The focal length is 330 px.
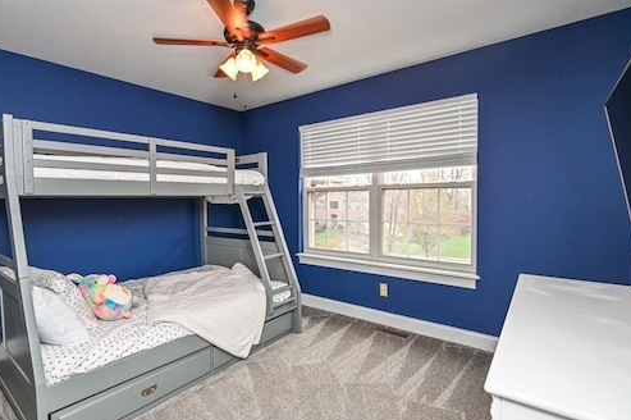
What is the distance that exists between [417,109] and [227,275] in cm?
223

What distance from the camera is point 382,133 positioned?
3.19 metres

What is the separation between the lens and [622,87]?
1.40 meters

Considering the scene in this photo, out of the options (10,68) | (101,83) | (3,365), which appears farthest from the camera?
(101,83)

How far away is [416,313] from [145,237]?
2.72 m

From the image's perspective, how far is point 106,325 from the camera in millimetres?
1989

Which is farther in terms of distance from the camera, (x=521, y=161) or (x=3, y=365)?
(x=521, y=161)

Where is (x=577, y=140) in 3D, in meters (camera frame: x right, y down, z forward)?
(1.72, -0.46, 2.41)

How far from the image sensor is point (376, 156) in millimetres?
3215

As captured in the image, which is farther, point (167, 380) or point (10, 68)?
point (10, 68)

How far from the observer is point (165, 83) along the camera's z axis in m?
3.15

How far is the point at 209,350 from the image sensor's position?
85.4 inches

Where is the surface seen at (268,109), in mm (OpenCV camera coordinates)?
(-596, -1215, 3966)

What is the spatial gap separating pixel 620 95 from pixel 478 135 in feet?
4.32

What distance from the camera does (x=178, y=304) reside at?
2254 millimetres

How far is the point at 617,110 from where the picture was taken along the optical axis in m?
1.52

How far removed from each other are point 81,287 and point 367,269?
2.43m

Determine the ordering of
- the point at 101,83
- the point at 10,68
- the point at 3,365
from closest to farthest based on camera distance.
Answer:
the point at 3,365
the point at 10,68
the point at 101,83

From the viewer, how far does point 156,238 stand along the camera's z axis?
3.32 m

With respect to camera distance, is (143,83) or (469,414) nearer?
(469,414)

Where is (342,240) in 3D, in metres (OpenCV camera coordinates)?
(0.26, 0.32, 3.56)

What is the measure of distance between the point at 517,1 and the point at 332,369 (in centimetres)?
263

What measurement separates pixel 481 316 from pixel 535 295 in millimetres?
1082
